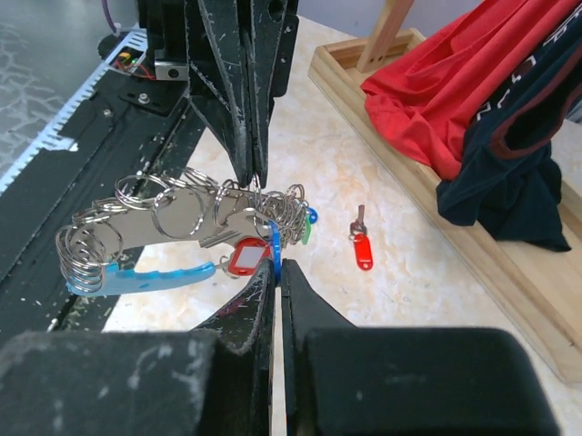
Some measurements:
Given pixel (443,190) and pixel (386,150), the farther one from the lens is pixel (386,150).
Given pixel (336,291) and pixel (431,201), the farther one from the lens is pixel (431,201).
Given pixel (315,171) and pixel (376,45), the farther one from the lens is pixel (376,45).
